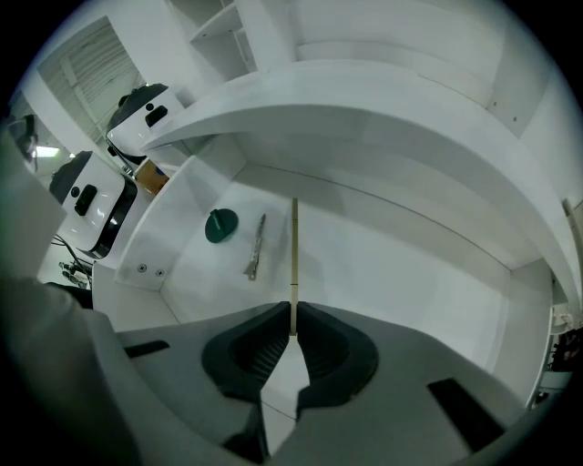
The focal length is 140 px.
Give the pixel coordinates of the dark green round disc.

(220, 226)

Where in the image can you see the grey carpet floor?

Grey carpet floor not found.

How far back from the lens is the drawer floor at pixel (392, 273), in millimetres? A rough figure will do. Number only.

128

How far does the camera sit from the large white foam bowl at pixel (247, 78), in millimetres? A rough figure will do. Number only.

Not found.

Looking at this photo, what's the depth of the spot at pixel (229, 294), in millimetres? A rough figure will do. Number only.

151

